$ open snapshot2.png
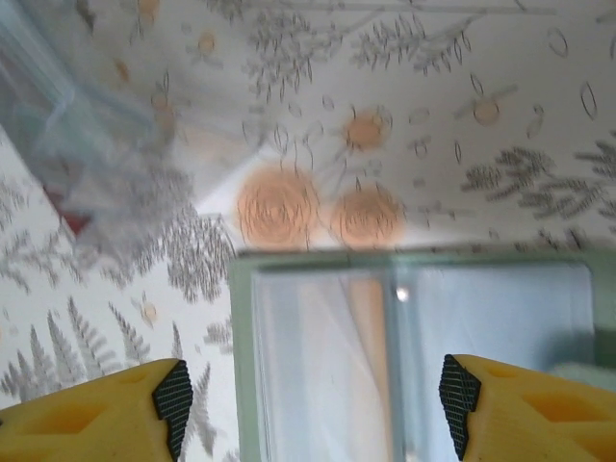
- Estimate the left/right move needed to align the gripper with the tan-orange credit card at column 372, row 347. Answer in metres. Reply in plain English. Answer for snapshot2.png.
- Lining my fingers up with the tan-orange credit card at column 372, row 347 takes a sideways move of 0.03 metres to the right.
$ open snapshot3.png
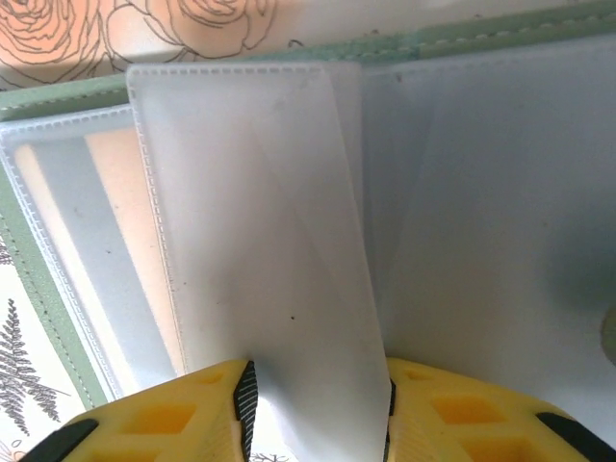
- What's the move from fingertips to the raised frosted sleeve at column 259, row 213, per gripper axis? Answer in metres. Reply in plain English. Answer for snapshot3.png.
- In gripper coordinates, the offset from the fingertips to the raised frosted sleeve at column 259, row 213 is 0.01 metres to the left, 0.04 metres up and 0.01 metres forward.
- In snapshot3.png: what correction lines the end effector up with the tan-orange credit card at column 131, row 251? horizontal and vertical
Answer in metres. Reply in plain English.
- The in-plane displacement between the gripper axis and the tan-orange credit card at column 131, row 251 amounts to 0.05 metres to the left and 0.03 metres up.
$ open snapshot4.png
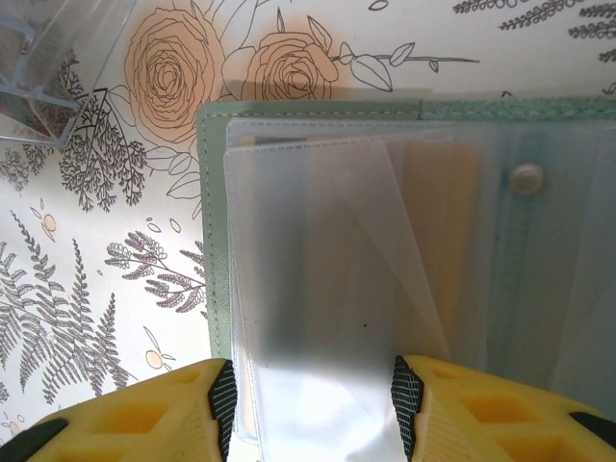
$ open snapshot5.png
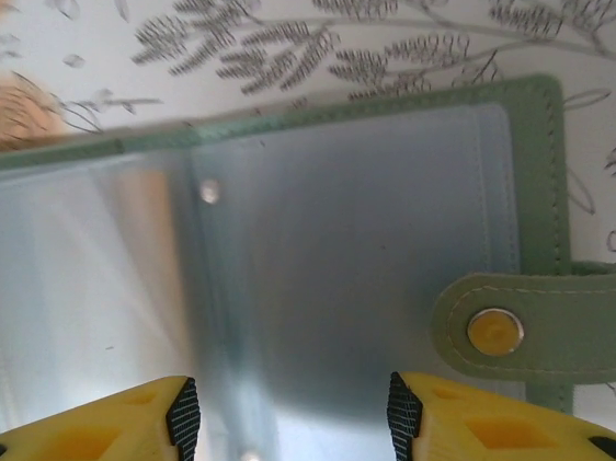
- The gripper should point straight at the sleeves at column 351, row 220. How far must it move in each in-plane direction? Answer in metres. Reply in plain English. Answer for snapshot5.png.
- Depth aside, aligning with the sleeves at column 351, row 220 needs a move of 0.01 metres to the right and 0.03 metres up.
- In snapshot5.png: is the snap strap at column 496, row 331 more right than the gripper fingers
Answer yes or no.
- yes
